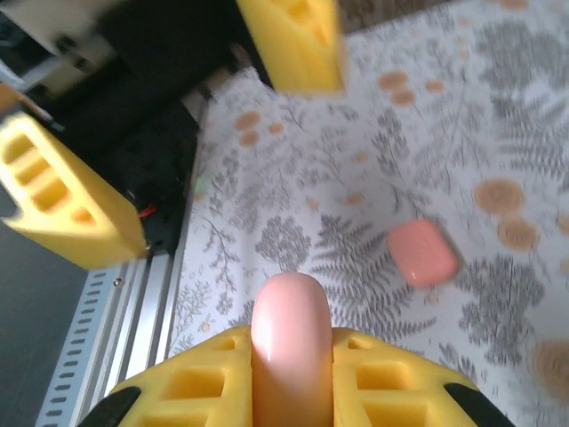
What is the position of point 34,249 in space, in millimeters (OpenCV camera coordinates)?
(-351, 50, 476)

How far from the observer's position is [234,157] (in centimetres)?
45.9

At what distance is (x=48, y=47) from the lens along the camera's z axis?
136mm

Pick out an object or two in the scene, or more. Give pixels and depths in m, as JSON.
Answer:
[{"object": "coral-pink rounded-square plastic charging case", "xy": [420, 252], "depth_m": 0.283}]

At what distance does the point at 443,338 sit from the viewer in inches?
10.20

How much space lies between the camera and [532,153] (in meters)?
0.325

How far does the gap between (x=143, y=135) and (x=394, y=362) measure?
13.9 centimetres

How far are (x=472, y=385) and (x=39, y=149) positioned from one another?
0.138 meters

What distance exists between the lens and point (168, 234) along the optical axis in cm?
40.1

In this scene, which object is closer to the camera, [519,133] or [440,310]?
[440,310]

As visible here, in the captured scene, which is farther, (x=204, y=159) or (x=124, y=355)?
(x=204, y=159)

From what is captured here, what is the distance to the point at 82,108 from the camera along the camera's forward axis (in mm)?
144

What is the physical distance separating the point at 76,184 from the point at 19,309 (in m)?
0.423

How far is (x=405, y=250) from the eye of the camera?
28.9 cm

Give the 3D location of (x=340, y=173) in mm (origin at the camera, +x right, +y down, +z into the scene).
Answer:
(59, -43, 385)

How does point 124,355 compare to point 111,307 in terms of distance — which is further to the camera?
point 111,307

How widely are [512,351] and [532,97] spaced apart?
0.271 m

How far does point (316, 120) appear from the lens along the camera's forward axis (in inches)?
17.75
